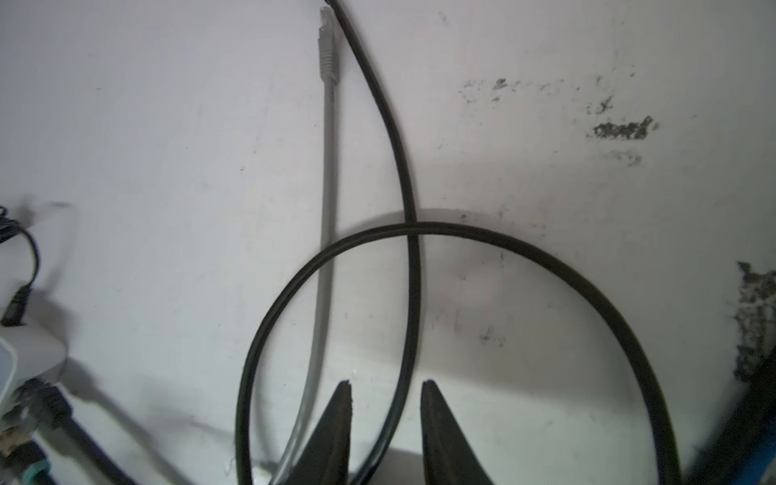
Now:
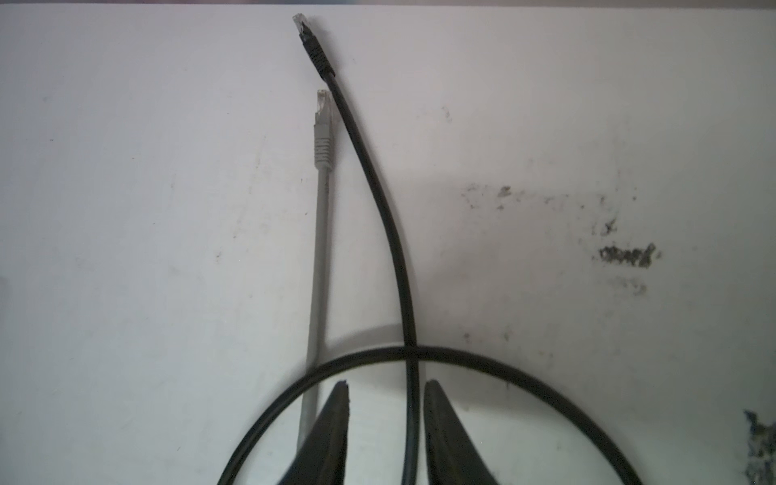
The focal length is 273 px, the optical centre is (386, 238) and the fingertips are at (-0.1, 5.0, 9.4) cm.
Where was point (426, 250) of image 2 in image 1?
[425, 145]
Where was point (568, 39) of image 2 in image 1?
out of view
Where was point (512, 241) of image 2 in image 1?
[507, 128]
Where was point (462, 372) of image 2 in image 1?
[460, 243]
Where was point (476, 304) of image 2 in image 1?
[472, 188]
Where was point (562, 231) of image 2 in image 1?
[557, 114]
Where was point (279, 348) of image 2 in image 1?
[297, 240]
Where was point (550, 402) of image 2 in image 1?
[543, 264]
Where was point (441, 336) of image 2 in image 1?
[439, 216]
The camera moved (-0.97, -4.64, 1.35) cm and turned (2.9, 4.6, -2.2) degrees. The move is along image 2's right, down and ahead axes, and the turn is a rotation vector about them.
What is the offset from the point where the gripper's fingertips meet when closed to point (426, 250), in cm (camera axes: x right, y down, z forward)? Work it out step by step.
Same point in image 1: (425, 145)
Lens distortion: small, but non-square pixels can throw off triangulation
Depth by eye ≈ 14.3 cm
Right of the camera = (x - centre x) × depth / focal length = (426 - 386) × 14.3 / 273 = 2.1 cm
Down from the camera = (y - centre y) × depth / focal length = (250 - 238) × 14.3 / 273 = 0.6 cm
From the fingertips = (right, down, depth) - fingertips = (2.1, 0.6, 14.3) - (-0.1, 5.0, 9.4) = (2.2, -4.4, 4.9) cm
Between the fingers? no
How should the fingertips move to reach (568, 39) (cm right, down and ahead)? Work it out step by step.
Same point in image 1: out of view, so can't triangulate
Depth by eye ≈ 16.1 cm
Right of the camera ≈ 10.8 cm
Down from the camera ≈ -11.1 cm
From the fingertips = (right, down, depth) - fingertips = (10.8, -11.1, 16.1) - (-0.1, 5.0, 9.4) = (10.9, -16.1, 6.7) cm
Between the fingers? no
